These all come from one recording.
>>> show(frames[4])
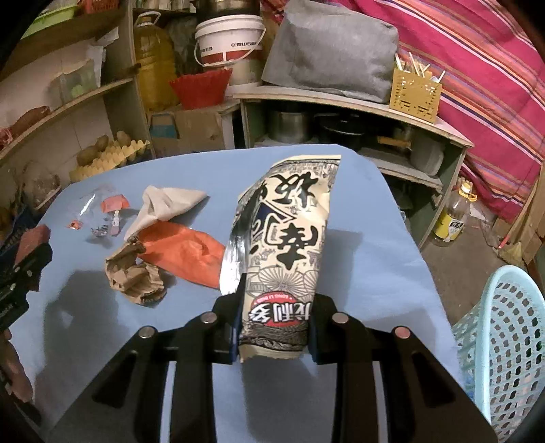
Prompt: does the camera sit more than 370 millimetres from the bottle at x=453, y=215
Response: Yes.

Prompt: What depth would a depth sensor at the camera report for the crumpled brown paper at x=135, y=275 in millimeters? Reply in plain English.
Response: Approximately 153 millimetres.

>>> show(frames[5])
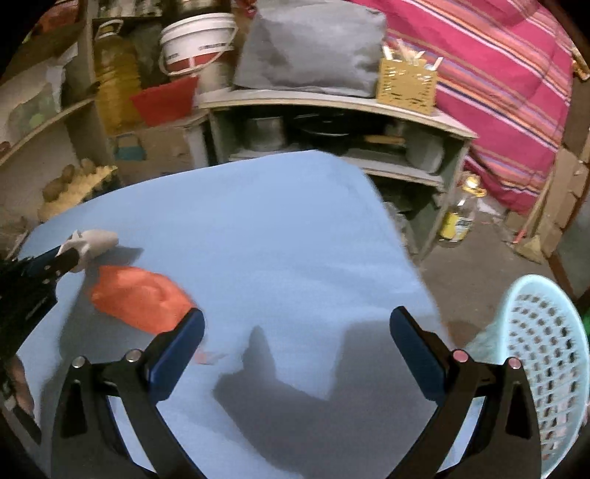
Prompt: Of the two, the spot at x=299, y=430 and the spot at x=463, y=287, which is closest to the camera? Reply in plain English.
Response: It looks like the spot at x=299, y=430 is nearer.

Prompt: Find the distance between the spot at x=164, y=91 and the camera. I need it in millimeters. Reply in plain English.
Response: Depth: 456 millimetres.

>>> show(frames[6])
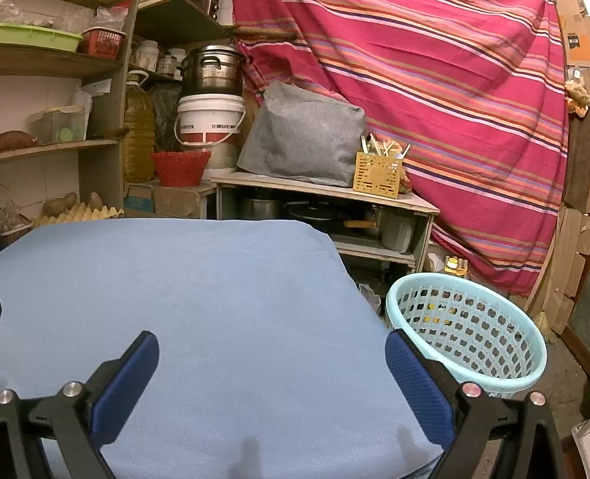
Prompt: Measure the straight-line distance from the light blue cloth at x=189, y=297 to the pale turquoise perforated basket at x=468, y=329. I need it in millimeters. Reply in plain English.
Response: approx 451 millimetres

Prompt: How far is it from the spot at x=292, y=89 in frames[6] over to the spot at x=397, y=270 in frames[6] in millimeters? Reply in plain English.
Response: Looks like 819 millimetres.

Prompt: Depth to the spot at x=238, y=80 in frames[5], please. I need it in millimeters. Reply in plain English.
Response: Roughly 654 millimetres from the viewpoint.

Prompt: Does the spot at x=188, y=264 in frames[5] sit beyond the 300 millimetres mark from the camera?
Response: No.

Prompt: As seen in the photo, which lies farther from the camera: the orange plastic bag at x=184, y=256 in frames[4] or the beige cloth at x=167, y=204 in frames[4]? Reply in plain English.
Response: It would be the beige cloth.

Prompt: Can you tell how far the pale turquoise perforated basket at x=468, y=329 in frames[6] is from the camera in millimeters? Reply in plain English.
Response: Roughly 397 millimetres from the viewpoint.

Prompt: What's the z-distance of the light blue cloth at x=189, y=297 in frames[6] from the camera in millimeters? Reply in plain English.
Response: It's about 324 millimetres away.

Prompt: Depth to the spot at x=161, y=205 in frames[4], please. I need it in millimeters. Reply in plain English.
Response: Maybe 212 millimetres.

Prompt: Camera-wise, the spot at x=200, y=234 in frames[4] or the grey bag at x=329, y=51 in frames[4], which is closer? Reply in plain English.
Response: The spot at x=200, y=234 in frames[4], I think.

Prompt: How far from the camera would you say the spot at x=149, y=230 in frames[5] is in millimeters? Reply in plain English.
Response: Estimated at 239 millimetres.

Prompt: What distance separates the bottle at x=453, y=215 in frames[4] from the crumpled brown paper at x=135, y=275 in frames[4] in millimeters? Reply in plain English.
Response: Straight line: 1095 millimetres.

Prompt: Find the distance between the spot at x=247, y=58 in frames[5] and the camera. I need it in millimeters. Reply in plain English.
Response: About 581 millimetres.

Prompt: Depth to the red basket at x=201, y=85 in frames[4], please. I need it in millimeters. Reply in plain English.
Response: Around 543 millimetres.

